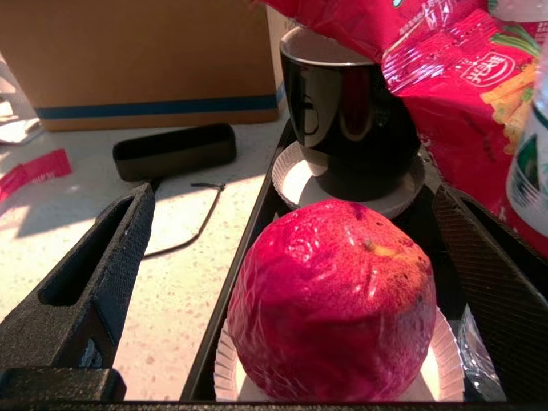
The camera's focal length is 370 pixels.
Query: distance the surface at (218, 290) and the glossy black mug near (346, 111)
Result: About 5.3 in.
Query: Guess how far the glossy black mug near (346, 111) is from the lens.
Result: About 9.0 in.
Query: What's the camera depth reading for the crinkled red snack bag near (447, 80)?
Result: About 7.4 in.
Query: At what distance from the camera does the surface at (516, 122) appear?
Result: About 6.7 in.
